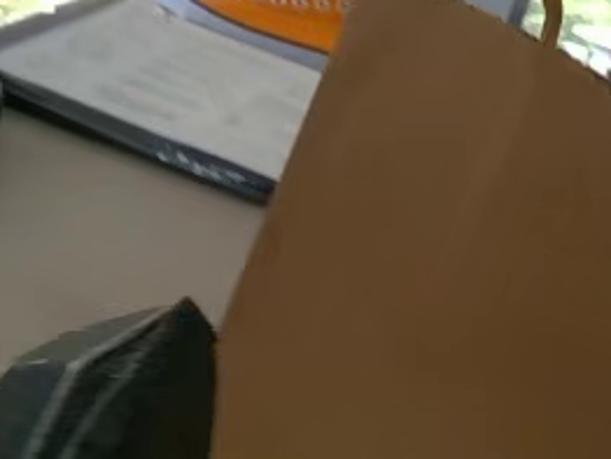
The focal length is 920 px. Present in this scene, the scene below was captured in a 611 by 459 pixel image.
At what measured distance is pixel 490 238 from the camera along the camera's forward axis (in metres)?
0.18

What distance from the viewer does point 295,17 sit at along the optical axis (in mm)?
785

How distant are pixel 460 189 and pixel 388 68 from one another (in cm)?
3.7

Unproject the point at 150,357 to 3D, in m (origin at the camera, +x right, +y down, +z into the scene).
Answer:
(-0.013, 0.011, 0.080)

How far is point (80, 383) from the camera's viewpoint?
73mm

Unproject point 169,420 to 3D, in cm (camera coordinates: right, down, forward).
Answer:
(-1.2, 1.7, 8.1)

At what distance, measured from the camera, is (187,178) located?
553 millimetres

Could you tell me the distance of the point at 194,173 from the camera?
0.54 metres

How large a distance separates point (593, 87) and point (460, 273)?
0.04m

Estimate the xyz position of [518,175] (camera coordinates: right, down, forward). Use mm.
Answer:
(41, -10, 175)

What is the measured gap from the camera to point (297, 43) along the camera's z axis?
77.3cm

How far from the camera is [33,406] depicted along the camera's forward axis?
71 mm

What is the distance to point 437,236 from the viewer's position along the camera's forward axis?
0.619ft

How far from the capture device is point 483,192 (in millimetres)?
181
